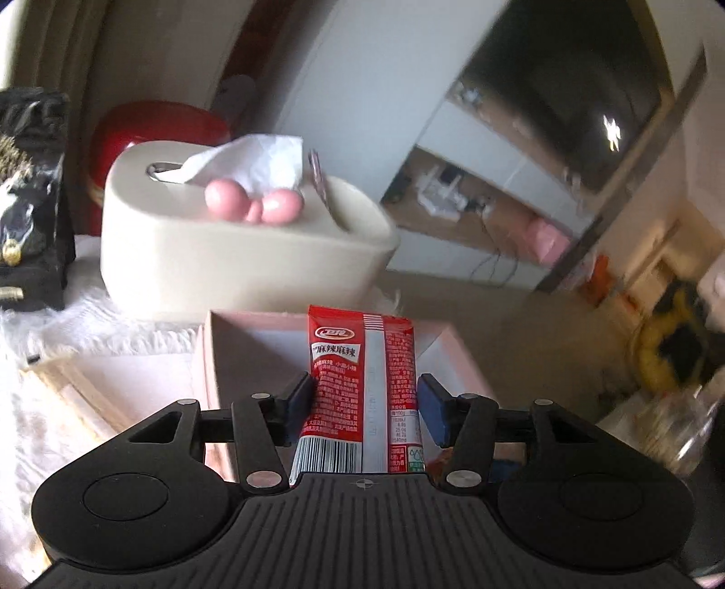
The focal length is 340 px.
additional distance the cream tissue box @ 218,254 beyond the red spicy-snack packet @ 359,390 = 5 centimeters
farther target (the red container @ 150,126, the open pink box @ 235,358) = the red container
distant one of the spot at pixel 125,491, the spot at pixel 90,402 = the spot at pixel 90,402
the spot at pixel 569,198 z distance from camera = 161 centimeters
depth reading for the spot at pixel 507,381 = 140 centimeters
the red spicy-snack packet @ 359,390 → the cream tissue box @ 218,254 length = 12 centimeters
